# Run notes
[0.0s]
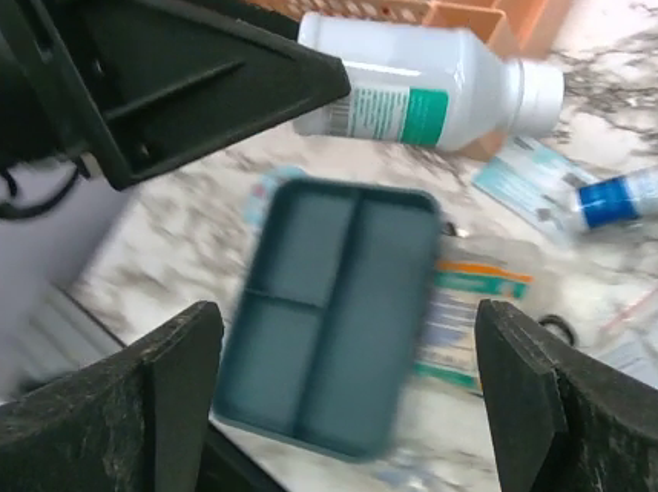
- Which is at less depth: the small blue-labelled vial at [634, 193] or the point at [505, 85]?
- That would be the point at [505, 85].
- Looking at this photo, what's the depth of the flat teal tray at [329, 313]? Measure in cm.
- Roughly 49.6 cm.
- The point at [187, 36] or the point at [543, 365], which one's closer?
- I'd say the point at [543, 365].
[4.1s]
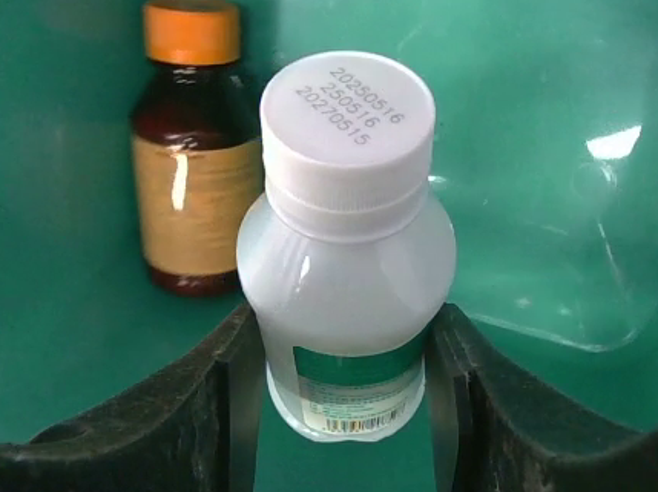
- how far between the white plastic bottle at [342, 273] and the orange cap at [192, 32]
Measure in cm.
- About 11.4 cm apart.
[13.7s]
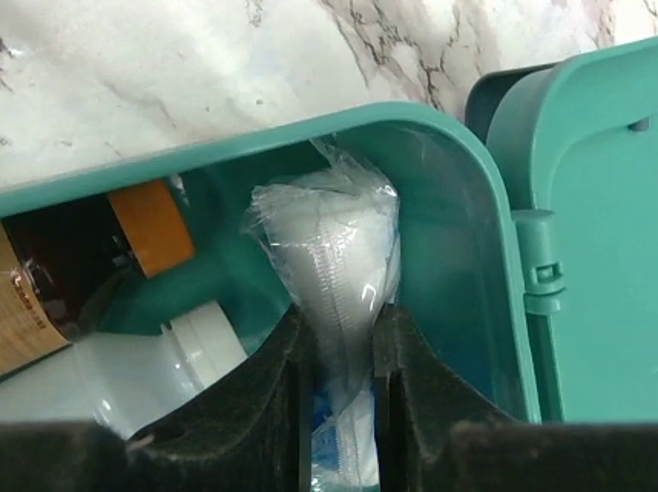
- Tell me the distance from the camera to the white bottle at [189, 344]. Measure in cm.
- Roughly 18.2 cm from the viewpoint.
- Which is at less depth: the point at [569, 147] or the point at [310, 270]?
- The point at [310, 270] is in front.
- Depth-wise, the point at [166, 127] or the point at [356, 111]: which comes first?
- That's the point at [356, 111].
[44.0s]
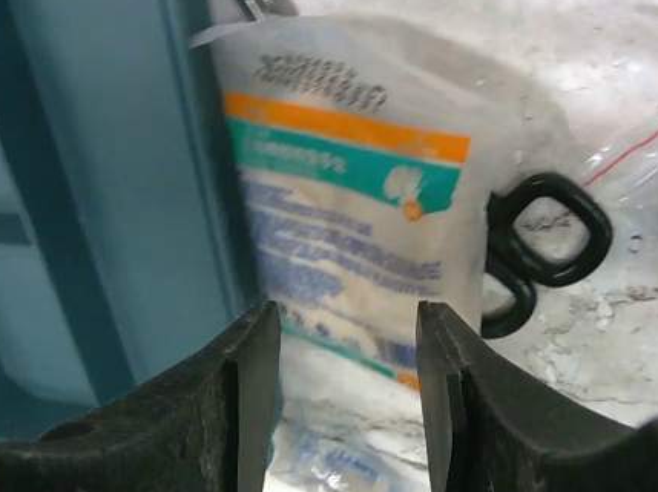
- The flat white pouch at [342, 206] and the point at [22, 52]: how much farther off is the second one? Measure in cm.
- About 4.5 cm.
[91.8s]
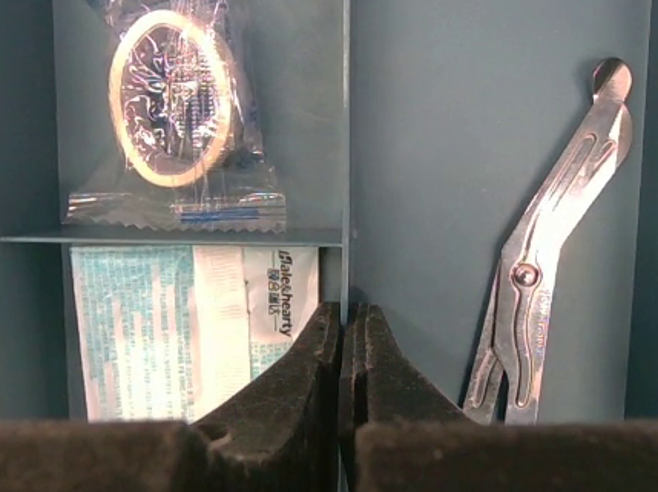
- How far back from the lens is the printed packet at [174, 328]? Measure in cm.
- I'd say 15.1 cm.
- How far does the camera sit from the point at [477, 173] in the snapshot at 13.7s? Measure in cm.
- Depth: 10.6 cm.
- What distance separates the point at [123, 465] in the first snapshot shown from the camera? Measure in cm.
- The depth is 9.2 cm.
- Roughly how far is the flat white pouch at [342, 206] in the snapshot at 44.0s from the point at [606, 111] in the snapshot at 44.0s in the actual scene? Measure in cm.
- I'd say 7.4 cm.
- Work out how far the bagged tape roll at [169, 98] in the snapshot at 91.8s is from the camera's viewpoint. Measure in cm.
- 13.5 cm.
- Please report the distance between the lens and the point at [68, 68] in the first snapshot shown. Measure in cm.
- That's 19.6 cm.
